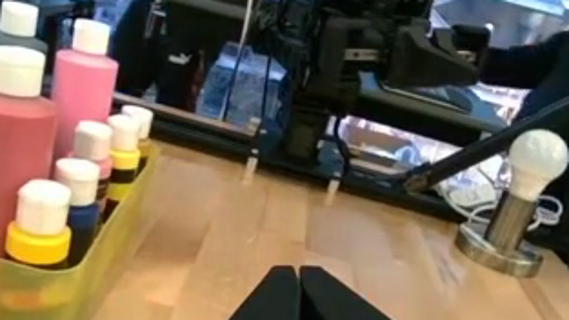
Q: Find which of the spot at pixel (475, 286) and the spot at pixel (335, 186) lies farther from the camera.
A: The spot at pixel (335, 186)
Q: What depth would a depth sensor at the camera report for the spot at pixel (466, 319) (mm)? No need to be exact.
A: Approximately 527 mm
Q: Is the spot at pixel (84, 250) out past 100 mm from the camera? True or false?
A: True
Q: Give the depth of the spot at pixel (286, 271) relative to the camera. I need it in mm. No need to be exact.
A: Approximately 104 mm
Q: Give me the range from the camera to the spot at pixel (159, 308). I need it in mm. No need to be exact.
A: Approximately 406 mm
